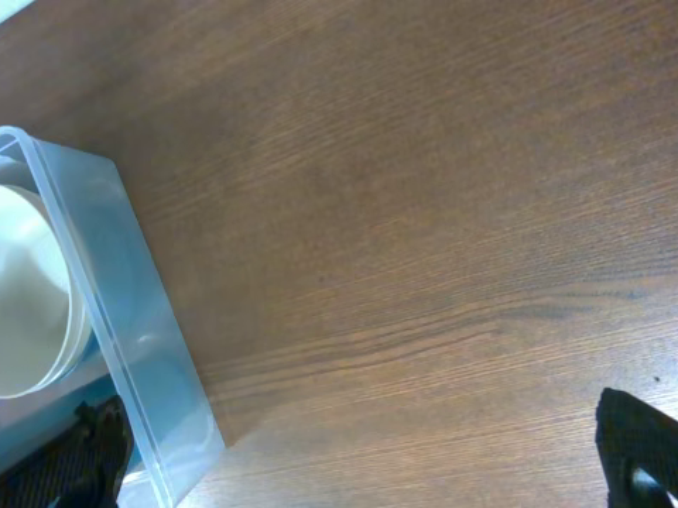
**Question:** Compute the norm of the vector from point (x=434, y=27) to point (x=143, y=325). Give it in centimeters.
**Answer:** Around 32.2 cm

**Question:** Point (x=366, y=103) to point (x=551, y=326), how far (centimeters)?
**Answer:** Around 21.6 cm

**Question:** Point (x=297, y=387) — depth (centimeters)?
**Answer:** Around 39.0 cm

**Question:** Estimate depth: point (x=380, y=131). Give it in centimeters.
**Answer:** Around 35.3 cm

**Question:** What depth does the camera see point (x=366, y=103) at (centimeters)?
**Answer:** Around 35.5 cm

**Question:** Judge whether point (x=143, y=325) lies more than 20 cm away from the camera. Answer yes or no.
**Answer:** Yes

**Question:** What depth does the camera see point (x=486, y=370) at (centimeters)?
**Answer:** Around 34.2 cm

